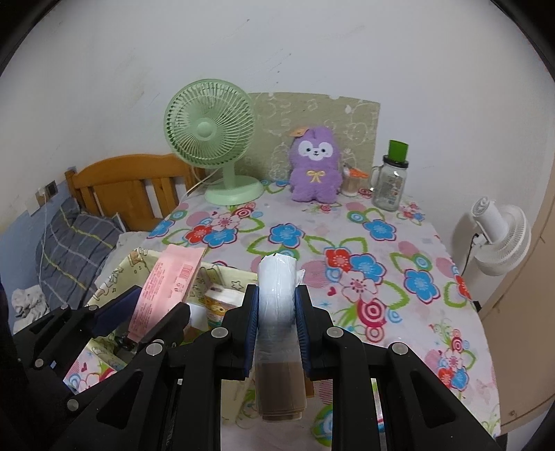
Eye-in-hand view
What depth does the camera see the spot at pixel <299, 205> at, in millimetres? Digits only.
537
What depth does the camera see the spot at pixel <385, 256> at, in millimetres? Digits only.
379
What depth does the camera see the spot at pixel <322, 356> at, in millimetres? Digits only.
71
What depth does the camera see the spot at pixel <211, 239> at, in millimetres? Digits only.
430
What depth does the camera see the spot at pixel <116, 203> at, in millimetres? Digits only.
803
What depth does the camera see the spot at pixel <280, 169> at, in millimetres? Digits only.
659
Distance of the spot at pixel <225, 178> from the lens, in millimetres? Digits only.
566
